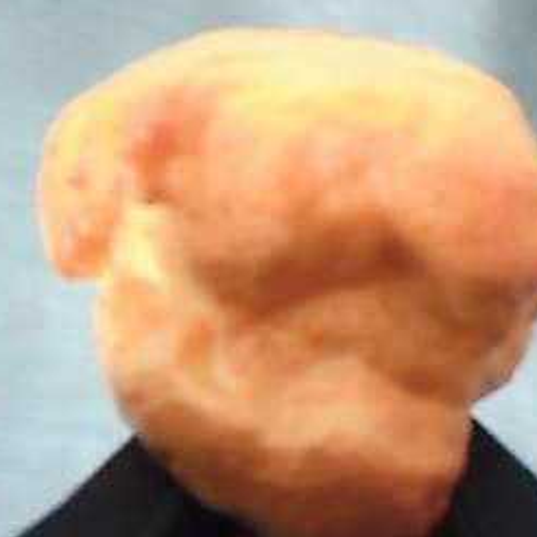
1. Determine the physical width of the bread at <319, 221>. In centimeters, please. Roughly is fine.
5 centimeters
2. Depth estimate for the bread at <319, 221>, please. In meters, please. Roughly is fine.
0.08 meters
